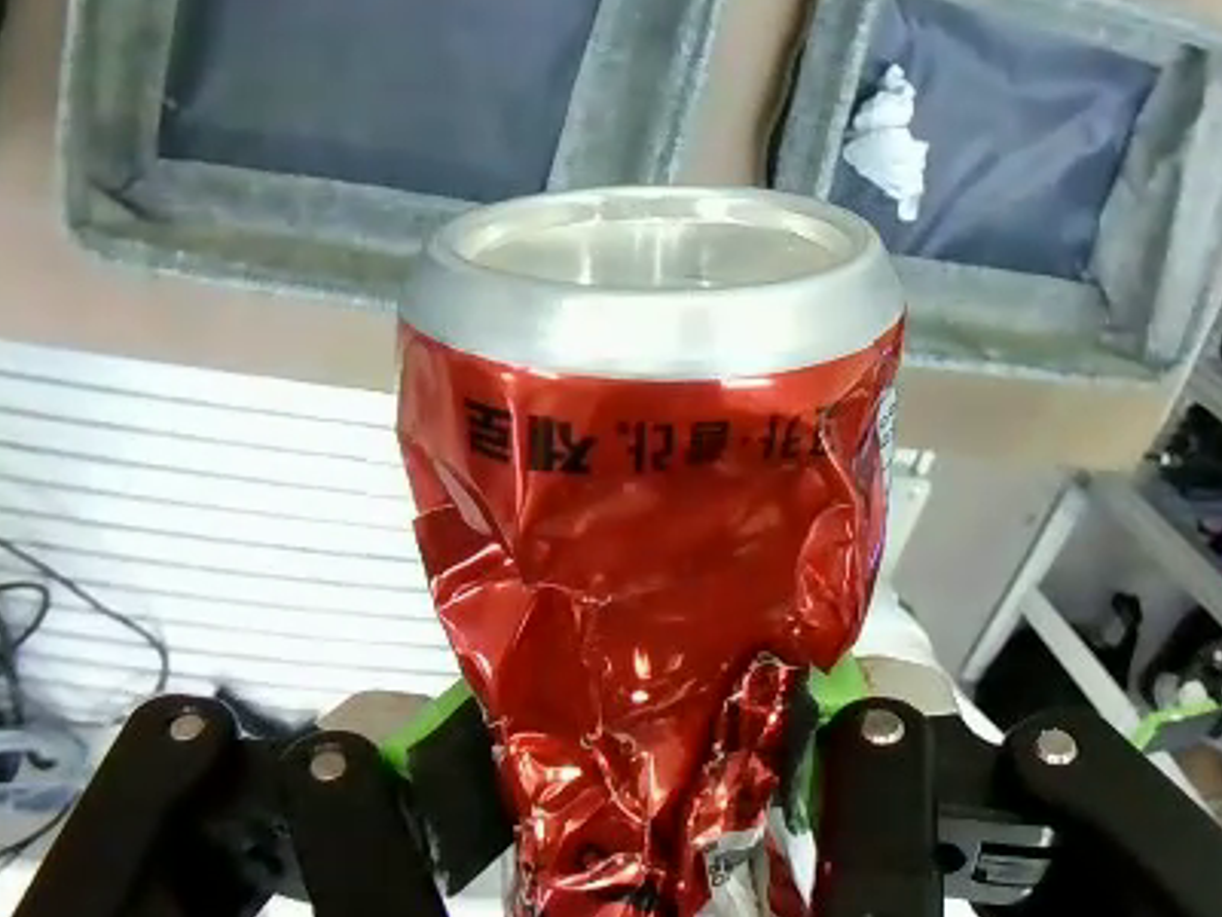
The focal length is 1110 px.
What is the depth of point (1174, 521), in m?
1.819
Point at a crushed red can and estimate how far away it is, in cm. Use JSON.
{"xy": [649, 374], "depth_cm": 10.3}
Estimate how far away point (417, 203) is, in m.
0.579
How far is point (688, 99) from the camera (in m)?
0.515
